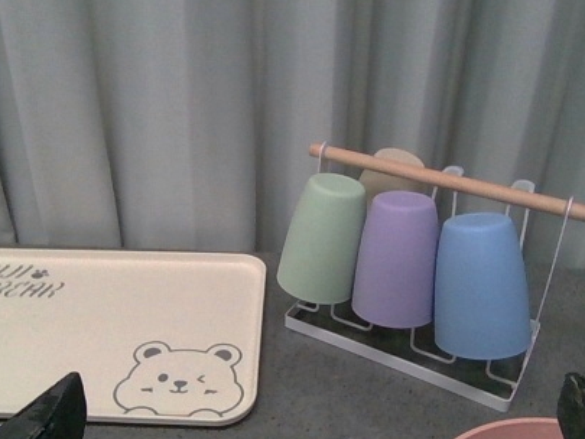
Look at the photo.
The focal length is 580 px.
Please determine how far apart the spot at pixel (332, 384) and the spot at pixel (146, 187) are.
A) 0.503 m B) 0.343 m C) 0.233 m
B) 0.343 m
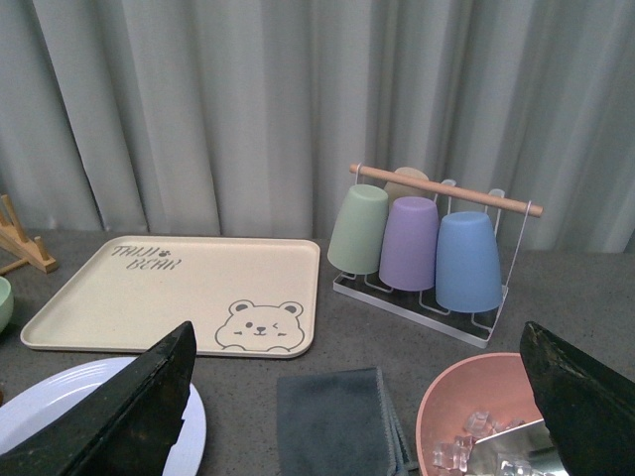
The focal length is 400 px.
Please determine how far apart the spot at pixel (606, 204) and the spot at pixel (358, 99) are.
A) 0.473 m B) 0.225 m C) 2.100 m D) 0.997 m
A) 0.473 m
